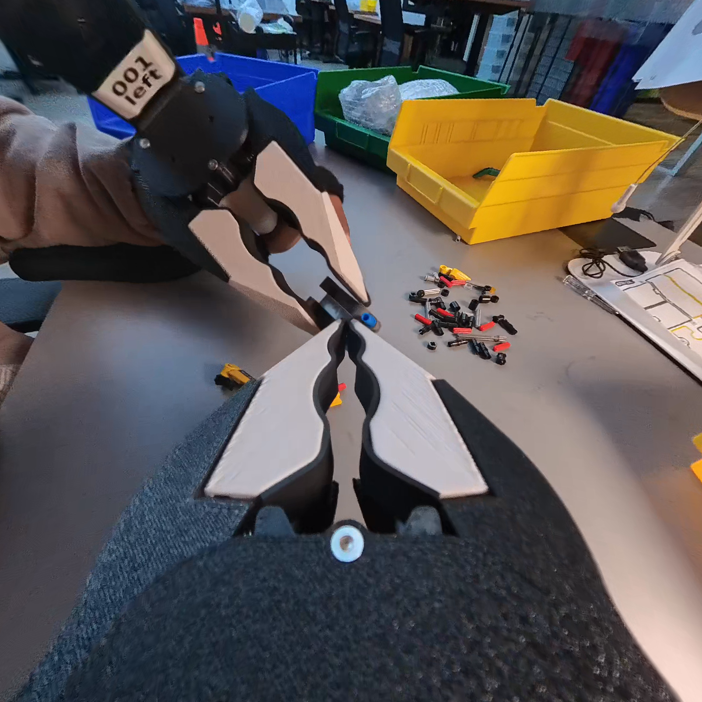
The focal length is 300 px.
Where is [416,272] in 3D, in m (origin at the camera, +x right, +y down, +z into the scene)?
(0.071, -0.085, 0.322)

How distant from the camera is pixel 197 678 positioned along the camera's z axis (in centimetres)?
3.8

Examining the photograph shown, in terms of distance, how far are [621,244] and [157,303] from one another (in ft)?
1.827

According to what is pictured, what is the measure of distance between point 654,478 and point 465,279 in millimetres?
212

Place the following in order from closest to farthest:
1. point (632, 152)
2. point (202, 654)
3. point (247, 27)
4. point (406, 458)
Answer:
point (202, 654) < point (406, 458) < point (632, 152) < point (247, 27)

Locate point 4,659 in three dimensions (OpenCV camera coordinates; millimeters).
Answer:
(-142, 127, 121)

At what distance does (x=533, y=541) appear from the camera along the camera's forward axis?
56 millimetres

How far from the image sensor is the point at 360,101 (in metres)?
0.456

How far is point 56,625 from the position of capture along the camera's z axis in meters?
0.129

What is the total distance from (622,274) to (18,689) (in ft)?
1.729

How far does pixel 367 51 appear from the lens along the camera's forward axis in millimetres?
3528

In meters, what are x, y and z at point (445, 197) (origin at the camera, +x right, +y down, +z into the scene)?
(0.112, -0.182, 0.353)

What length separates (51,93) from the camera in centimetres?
299.6

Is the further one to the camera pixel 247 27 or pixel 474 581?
pixel 247 27

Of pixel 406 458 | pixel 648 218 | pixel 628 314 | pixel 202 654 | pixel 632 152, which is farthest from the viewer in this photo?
pixel 648 218

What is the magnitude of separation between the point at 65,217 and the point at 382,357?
1.024 ft

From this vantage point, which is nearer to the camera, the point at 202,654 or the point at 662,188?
the point at 202,654

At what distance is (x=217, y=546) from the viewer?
0.051 m

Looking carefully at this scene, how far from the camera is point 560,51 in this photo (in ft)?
12.255

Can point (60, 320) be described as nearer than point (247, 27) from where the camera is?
Yes

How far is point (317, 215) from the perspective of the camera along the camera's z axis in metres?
0.161

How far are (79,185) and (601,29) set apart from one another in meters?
5.479

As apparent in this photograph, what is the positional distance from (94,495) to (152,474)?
0.094ft
